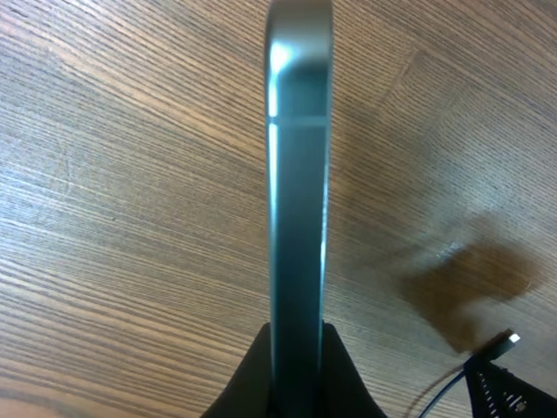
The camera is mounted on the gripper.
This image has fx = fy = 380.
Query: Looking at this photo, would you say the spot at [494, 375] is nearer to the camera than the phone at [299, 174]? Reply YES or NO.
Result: NO
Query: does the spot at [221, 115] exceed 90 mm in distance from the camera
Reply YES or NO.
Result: YES
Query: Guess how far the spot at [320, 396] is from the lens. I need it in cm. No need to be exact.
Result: Estimated at 7 cm.
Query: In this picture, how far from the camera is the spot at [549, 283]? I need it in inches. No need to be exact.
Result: Somewhere near 11 in.
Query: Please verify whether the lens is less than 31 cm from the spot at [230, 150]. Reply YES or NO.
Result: YES
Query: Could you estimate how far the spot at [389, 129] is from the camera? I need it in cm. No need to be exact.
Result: 22 cm or so.
